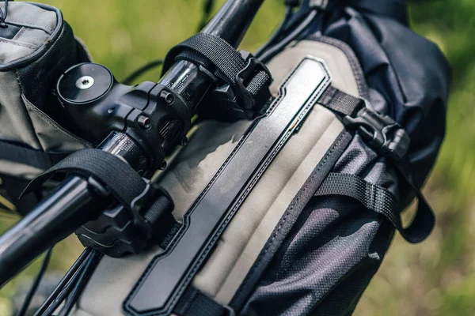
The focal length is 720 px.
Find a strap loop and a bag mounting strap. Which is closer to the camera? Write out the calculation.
Strap loop: at (115, 185), depth ~ 45.6 cm
Bag mounting strap: at (385, 147), depth ~ 55.0 cm
Depths: 45.6 < 55.0
Answer: strap loop
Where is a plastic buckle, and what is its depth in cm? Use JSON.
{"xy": [380, 133], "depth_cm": 55.2}
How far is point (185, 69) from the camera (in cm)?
51.7
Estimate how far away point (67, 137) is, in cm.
52.1
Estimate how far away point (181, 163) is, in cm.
53.5
